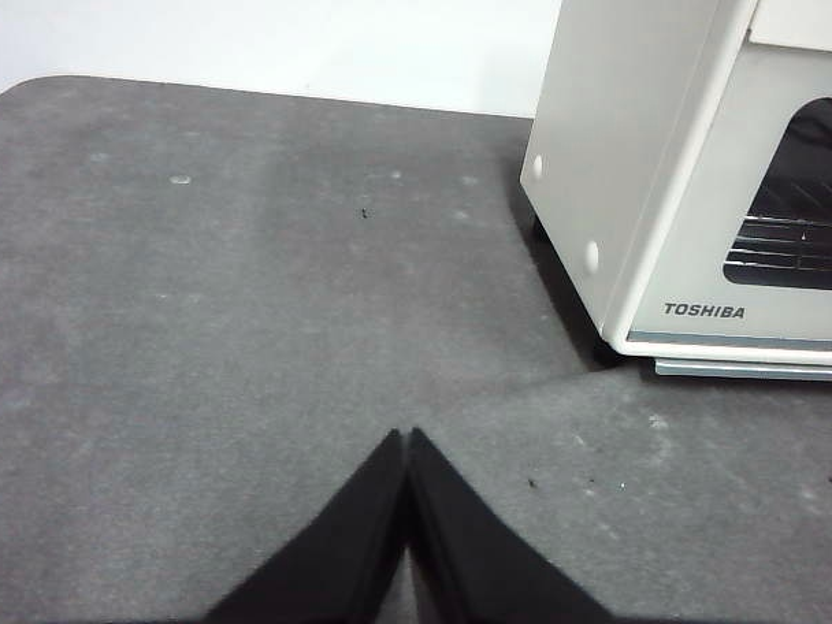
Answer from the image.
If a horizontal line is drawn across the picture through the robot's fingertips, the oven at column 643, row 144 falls above it.
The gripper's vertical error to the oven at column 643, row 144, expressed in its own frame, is 0.04 m up.
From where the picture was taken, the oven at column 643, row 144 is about 0.28 m away.
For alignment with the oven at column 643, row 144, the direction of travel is right.
